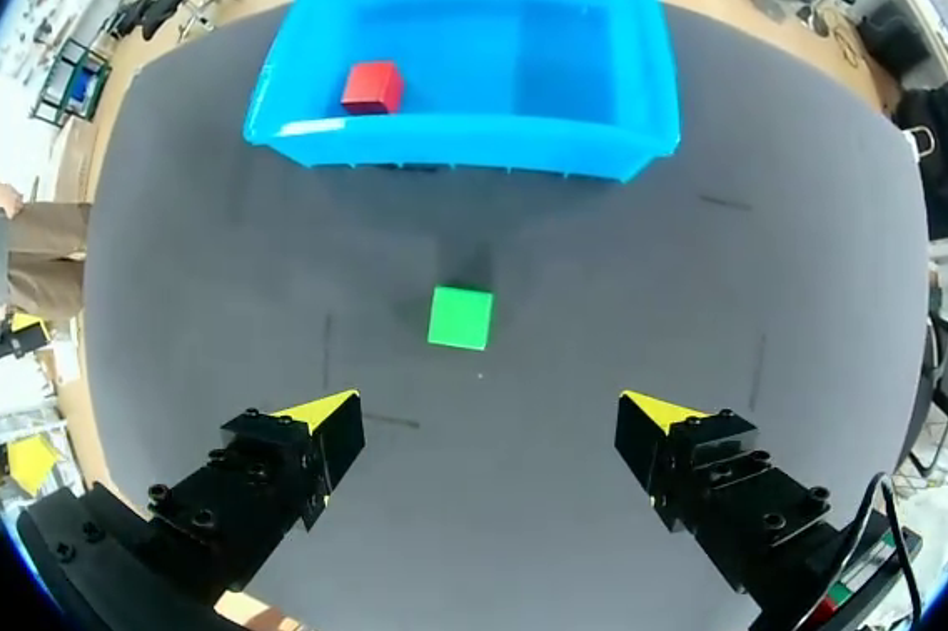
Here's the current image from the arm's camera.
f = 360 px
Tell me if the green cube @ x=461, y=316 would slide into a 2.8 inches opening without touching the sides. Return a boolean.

true

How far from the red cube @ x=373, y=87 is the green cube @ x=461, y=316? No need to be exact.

6 inches

